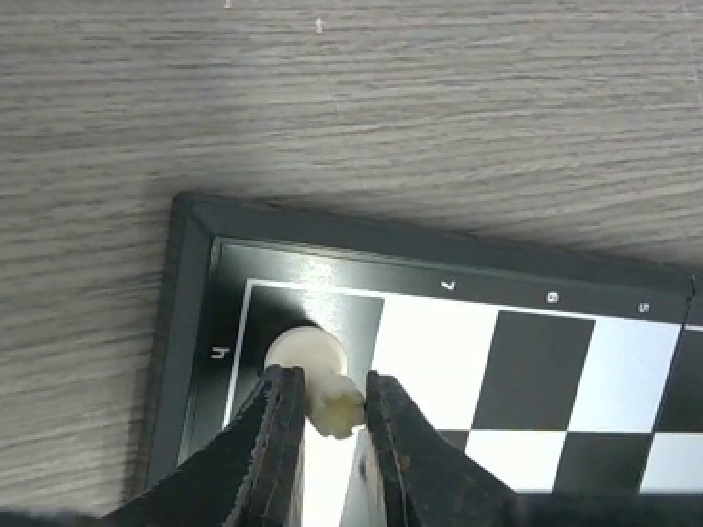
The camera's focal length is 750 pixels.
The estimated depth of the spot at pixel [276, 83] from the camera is 17 cm.
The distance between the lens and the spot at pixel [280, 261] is 16 cm.
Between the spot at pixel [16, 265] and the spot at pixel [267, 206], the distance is 5 cm.
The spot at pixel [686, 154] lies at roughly 22 cm from the camera.
